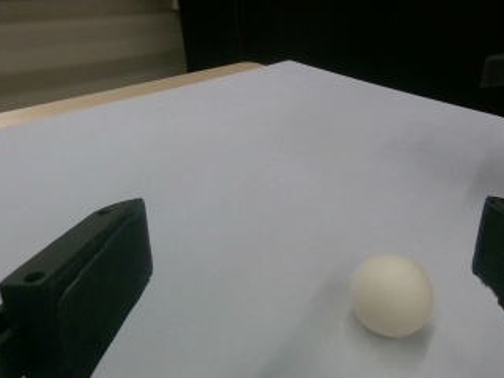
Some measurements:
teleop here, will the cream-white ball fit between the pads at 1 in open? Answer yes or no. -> No.
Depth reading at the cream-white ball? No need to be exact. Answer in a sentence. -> The cream-white ball is at a depth of 6 in.
